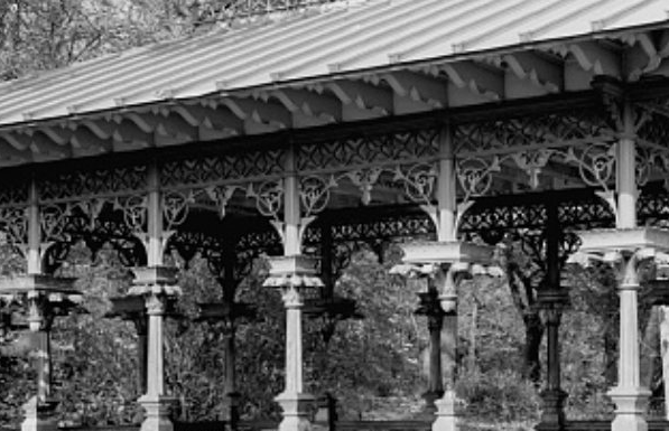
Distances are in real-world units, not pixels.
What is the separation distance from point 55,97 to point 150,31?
408 inches

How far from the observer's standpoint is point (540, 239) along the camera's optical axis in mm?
14083

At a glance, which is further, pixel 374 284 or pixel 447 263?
pixel 374 284

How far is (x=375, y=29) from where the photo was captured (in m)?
10.8

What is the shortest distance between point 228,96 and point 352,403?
1483 cm

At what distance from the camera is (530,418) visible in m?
29.4

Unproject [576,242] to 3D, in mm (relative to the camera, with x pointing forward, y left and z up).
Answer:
(14170, -2335, -260)

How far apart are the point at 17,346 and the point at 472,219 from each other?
5.99 meters

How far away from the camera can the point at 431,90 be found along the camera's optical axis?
31.5 ft

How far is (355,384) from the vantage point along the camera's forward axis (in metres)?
24.0

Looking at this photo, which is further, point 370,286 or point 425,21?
point 370,286

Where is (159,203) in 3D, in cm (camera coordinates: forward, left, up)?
(1144, 135, 10)

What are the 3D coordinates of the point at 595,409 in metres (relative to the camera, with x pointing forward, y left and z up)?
(30.21, -5.37, -3.98)

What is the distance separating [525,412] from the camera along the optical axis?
100 ft

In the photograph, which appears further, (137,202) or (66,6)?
(66,6)

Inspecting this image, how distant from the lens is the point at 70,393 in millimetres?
18819

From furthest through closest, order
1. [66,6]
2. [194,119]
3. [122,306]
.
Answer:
[66,6]
[122,306]
[194,119]

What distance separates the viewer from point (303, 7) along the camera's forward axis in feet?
44.1

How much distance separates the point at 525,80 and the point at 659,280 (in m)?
3.61

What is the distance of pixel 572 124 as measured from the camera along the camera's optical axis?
30.6 ft

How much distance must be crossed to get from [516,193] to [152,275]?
3.87 m

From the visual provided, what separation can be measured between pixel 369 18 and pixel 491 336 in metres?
23.6

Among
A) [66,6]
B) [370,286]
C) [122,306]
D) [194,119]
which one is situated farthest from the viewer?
[370,286]
